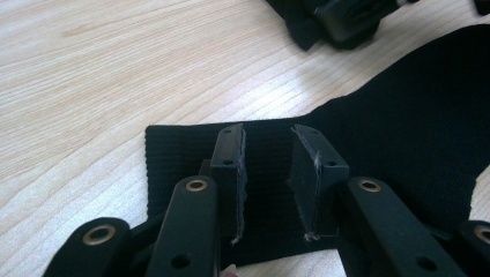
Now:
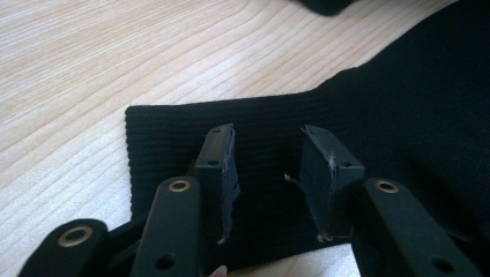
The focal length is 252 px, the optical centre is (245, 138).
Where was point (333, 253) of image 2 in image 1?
hidden
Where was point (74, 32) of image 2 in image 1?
[166, 52]
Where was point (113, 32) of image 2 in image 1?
[198, 53]
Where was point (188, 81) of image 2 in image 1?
[262, 96]
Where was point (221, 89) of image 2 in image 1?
[289, 104]
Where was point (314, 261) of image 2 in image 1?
hidden
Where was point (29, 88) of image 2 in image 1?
[135, 95]
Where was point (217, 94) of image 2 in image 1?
[287, 108]
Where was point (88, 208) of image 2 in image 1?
hidden
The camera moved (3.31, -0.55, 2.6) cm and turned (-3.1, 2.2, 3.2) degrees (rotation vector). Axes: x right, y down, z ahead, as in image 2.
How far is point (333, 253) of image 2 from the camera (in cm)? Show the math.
Match in image 1: hidden, so can't triangulate
Depth ≈ 9.9 cm
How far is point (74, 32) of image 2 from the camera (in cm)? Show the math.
Match in image 1: (166, 52)
Lens distortion: small
With the camera's turn undone = (166, 52) rotated by (3.1, -2.2, -3.2) degrees = (148, 40)
Disparity in x = 148 - 74 = 74 px
Pixels from centre = 148 - 245 = -97 px
Depth = (focal length × move right - pixels from centre × move ahead) / disparity = (252 × 3.31 - (-97) × 2.6) / 74 = (834.12 - (-252.2)) / 74 = 1086.32 / 74 = 14.7 cm
